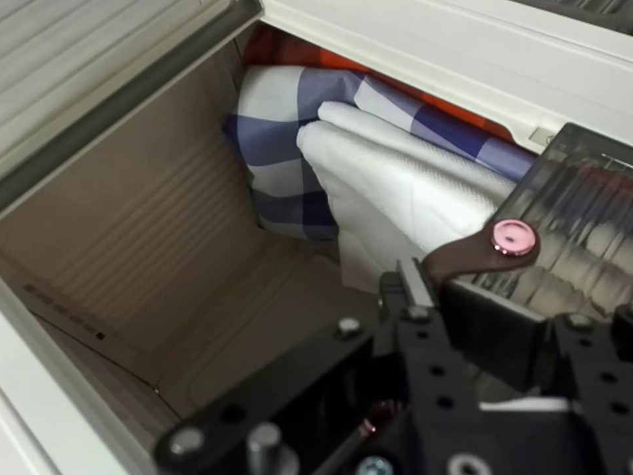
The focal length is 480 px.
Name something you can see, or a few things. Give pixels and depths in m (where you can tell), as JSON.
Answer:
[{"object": "brown handle", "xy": [474, 256], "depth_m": 0.163}, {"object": "blue-checked cloth", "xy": [279, 149]}, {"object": "white towel", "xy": [402, 178], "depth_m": 0.270}]

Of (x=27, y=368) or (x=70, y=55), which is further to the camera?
(x=70, y=55)

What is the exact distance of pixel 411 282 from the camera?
0.489 ft

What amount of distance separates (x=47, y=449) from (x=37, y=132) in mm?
173

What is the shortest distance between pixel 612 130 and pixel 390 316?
144 mm

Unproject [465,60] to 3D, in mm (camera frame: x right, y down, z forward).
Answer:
(77, -91, 246)

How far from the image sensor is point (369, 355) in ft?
0.382

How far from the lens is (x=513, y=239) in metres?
0.164

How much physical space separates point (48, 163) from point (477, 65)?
23.2 centimetres

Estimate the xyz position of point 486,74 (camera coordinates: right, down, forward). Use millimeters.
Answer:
(85, -81, 237)

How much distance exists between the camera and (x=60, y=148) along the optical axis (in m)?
0.270

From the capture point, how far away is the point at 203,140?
15.41 inches

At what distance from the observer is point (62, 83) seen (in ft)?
0.884

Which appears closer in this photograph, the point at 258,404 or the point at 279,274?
the point at 258,404

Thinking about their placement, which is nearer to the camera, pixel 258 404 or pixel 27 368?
pixel 258 404

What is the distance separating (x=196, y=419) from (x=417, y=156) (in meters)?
0.212

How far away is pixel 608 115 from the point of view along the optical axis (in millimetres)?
207

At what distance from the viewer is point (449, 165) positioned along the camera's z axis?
25.9 cm
